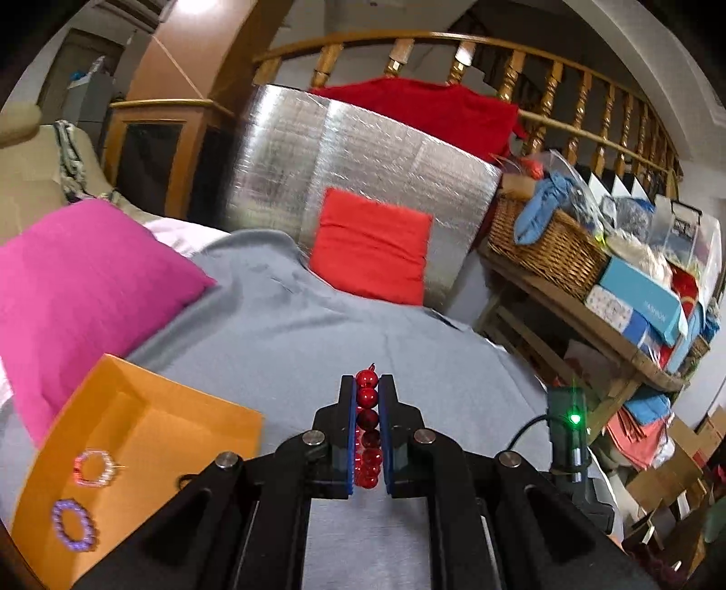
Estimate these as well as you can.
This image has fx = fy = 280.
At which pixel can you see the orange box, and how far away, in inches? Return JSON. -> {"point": [150, 408], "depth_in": 9}
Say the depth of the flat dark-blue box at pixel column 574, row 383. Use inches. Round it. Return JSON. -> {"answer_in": null}
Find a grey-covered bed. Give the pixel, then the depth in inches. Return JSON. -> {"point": [282, 344], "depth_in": 18}
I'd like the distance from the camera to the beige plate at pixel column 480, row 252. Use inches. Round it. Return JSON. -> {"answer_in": null}
